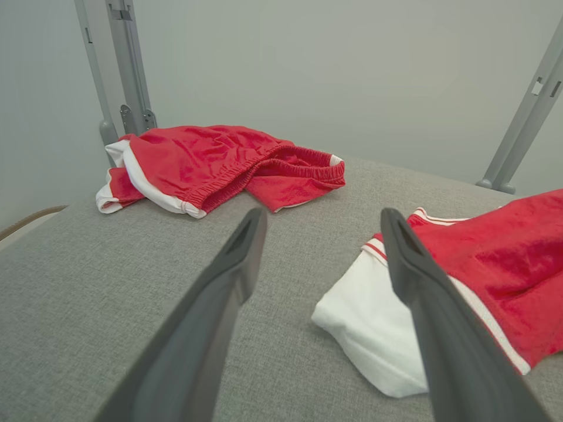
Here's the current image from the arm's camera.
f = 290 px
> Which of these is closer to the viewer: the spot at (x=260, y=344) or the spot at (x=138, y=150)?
spot at (x=260, y=344)
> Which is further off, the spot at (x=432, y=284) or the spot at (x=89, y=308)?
spot at (x=89, y=308)
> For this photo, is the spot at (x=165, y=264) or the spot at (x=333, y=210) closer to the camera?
spot at (x=165, y=264)
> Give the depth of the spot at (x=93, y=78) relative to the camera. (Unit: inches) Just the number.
26.6
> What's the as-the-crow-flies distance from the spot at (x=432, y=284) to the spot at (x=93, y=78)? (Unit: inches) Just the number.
32.6
